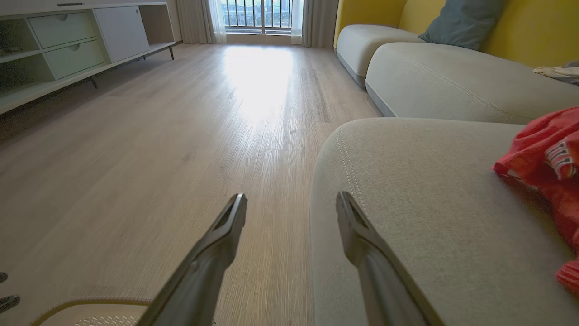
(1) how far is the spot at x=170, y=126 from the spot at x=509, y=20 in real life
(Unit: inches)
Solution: 70.0in
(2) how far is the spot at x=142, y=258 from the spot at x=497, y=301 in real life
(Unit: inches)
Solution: 26.1in
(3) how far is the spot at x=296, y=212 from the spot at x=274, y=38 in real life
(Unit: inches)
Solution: 124.1in
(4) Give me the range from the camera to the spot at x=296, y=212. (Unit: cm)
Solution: 69.3cm
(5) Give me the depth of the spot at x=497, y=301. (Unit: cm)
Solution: 15.8cm
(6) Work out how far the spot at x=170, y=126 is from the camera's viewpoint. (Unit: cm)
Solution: 111.8cm
